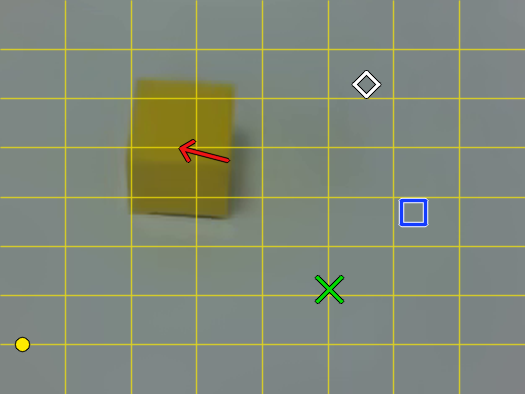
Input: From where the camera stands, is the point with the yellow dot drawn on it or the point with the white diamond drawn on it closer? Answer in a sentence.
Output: I'd say the point with the yellow dot drawn on it.
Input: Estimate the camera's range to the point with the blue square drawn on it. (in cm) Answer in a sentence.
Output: It's roughly 35.5 centimeters from the lens.
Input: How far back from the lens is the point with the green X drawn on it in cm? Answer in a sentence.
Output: It's roughly 33.5 centimeters from the lens.
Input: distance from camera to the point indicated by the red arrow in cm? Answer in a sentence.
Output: That's 32.2 centimeters.
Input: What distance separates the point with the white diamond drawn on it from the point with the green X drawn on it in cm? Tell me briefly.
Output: Around 10.6 centimeters.
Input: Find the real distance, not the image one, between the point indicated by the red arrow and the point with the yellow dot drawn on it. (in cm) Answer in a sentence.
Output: They're about 9.4 centimeters apart.
